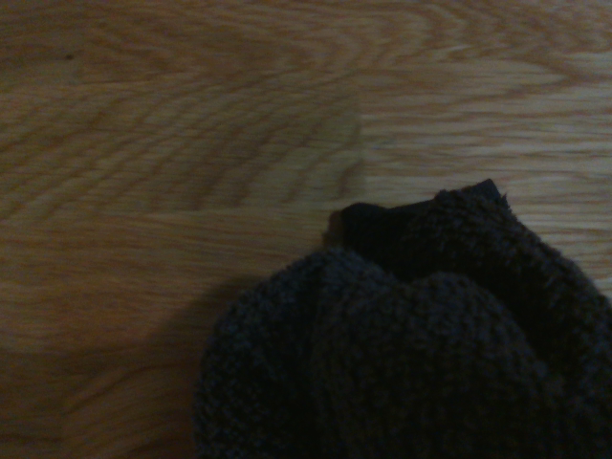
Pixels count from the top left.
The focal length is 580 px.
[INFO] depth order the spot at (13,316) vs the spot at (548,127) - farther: the spot at (548,127)
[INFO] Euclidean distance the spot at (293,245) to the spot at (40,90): 10.6 centimetres
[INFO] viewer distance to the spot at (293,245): 20.2 centimetres
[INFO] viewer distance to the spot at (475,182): 21.3 centimetres
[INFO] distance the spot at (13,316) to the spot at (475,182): 16.5 centimetres
